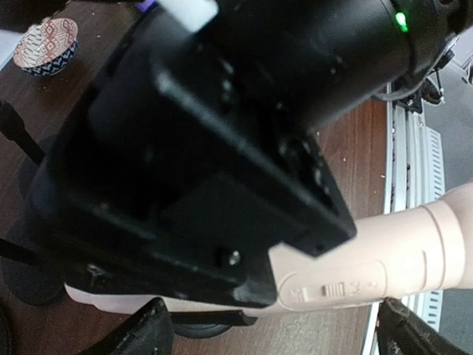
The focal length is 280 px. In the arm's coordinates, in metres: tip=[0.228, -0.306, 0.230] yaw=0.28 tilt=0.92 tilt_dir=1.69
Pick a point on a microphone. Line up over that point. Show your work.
Microphone: at (460, 239)
Spot straight below the gripper: (233, 309)
Offset right in the picture ≈ 0.067 m
Offset up in the picture ≈ 0.023 m
Picture right, in the arm's axes = (cos(yaw), sin(yaw)) = (cos(0.28), sin(0.28)) = (0.961, 0.276)
Picture up, in the arm's axes = (-sin(yaw), cos(yaw)) = (-0.276, 0.961)
Move = offset right × picture right + offset up × picture up = 0.067 × (0.961, 0.276) + 0.023 × (-0.276, 0.961) = (0.058, 0.041) m
Target = tip + move = (0.228, -0.306) + (0.058, 0.041) = (0.286, -0.265) m
Length of the move = √(0.058² + 0.041²) = 0.071 m
Lined up to begin with (within 0.02 m)? 0.071 ≥ 0.02, so no
